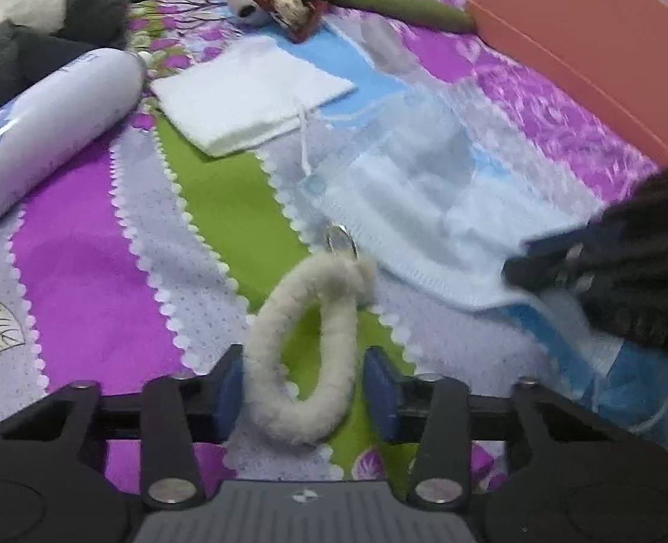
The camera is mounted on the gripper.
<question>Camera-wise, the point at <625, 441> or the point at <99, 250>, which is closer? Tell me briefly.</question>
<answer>Going with the point at <625, 441>.</answer>
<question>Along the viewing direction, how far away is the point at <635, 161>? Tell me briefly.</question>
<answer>24.9 centimeters from the camera.</answer>
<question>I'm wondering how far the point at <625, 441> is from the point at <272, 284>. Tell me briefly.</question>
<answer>Close to 16.2 centimeters.</answer>
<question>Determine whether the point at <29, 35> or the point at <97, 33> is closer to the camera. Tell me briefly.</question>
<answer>Going with the point at <29, 35>.</answer>
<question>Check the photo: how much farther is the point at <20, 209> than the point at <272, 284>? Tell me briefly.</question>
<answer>Estimated 3.1 centimeters.</answer>
